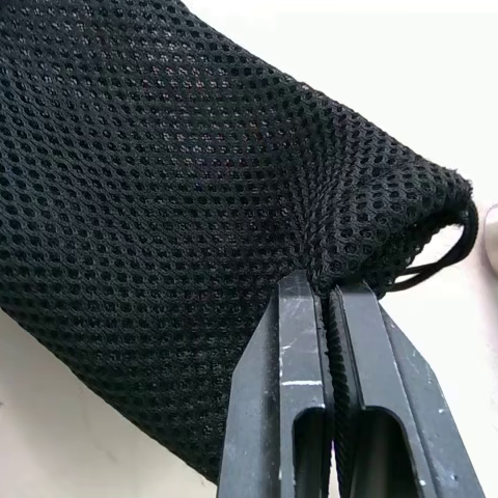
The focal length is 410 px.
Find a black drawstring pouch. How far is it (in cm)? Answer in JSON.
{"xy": [141, 175], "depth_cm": 11.0}
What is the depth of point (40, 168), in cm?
10.2
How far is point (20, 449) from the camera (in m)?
0.115
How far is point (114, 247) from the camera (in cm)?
10.2
